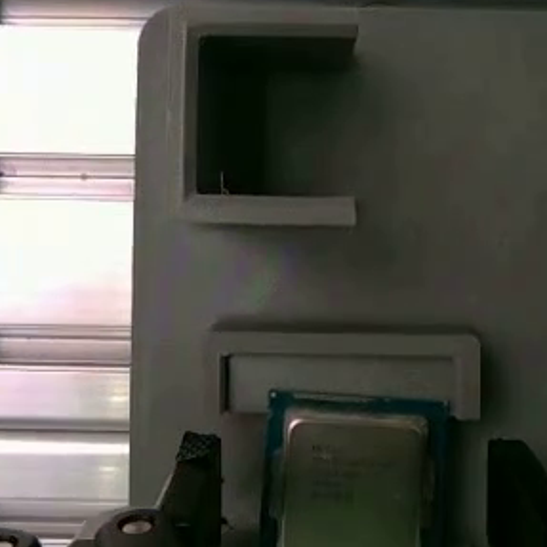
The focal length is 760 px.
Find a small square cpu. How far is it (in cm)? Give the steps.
Pixel: (353, 488)
Endpoints: (266, 477), (441, 489)
Apparent size = sqrt((441 - 266)^2 + (489 - 477)^2) = 175 px
Physical size: about 3.6 cm
Distance = focal length * physical size / apparent size = 760 * 3.6 / 175 = 15.6 cm
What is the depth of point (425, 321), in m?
0.169
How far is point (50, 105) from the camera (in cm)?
17.7
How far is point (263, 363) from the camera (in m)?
0.160
